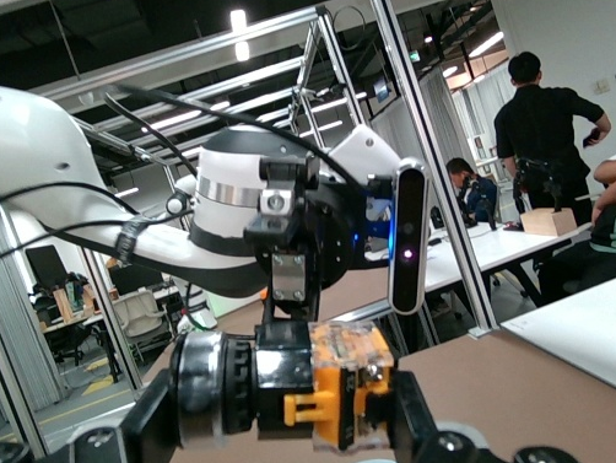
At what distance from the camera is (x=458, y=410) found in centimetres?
91.9

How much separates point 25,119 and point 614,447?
839 millimetres

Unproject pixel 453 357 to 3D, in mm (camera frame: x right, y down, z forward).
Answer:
(355, 308, 1152)

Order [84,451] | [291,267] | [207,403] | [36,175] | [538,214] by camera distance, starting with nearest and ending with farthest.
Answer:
[84,451] < [207,403] < [291,267] < [36,175] < [538,214]

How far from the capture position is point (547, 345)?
1037 millimetres

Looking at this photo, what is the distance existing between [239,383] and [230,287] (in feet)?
0.80

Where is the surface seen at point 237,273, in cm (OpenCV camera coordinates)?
(-5.4, 3.2, 37.0)

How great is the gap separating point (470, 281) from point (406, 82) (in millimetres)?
540

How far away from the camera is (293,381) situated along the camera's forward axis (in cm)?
13.6

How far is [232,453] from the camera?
106.6cm

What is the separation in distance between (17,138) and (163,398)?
34.0cm

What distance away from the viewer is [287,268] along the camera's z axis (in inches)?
11.99

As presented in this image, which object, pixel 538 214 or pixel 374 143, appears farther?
pixel 538 214

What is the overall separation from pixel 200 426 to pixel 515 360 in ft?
3.41

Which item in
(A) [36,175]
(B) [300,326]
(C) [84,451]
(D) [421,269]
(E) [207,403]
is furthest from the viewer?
(A) [36,175]

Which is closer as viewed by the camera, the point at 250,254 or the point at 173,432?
the point at 173,432

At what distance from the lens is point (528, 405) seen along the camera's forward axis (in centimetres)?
85.2

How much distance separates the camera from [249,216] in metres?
0.35

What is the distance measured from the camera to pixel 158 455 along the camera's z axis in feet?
0.44

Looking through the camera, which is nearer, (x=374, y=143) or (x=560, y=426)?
(x=374, y=143)

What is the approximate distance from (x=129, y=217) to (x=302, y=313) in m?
0.19

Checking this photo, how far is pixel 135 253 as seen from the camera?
1.293 feet

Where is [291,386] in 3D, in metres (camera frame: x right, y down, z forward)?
(-0.005, 0.043, 0.135)
